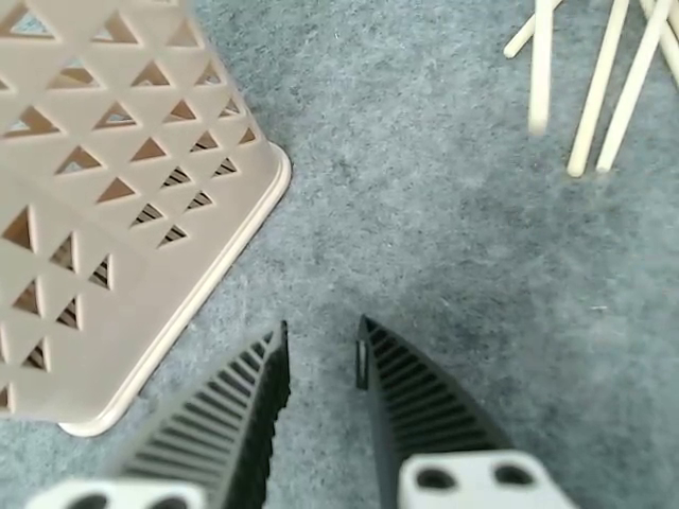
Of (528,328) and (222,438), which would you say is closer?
(222,438)

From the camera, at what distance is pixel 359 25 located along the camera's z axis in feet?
0.719

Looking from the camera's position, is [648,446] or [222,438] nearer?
[222,438]

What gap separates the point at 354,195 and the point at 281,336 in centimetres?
8.0

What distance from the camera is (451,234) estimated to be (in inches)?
6.63

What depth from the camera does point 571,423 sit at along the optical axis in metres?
0.137

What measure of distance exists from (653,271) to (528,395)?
0.054m

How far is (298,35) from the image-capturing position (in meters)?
0.227

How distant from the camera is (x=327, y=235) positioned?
18.1 cm

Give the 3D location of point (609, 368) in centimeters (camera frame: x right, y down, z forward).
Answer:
(8.0, 3.3, 14.0)

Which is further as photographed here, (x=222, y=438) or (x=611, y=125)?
(x=611, y=125)

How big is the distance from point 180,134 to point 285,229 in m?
0.057

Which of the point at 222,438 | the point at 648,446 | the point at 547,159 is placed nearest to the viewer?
the point at 222,438

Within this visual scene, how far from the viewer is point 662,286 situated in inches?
5.71

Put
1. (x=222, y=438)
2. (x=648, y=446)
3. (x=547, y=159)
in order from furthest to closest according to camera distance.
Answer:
(x=547, y=159) → (x=648, y=446) → (x=222, y=438)

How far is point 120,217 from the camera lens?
0.455ft

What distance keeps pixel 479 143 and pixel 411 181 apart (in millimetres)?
29

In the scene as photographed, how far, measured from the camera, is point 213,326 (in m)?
0.178

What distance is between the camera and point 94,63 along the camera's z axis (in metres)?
0.115

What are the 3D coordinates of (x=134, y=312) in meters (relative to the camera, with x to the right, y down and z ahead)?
(-0.067, 0.019, 0.159)

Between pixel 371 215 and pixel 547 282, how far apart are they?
0.064 m

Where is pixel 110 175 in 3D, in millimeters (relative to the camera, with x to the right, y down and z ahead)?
(-61, -21, 131)

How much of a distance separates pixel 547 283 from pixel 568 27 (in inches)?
4.29
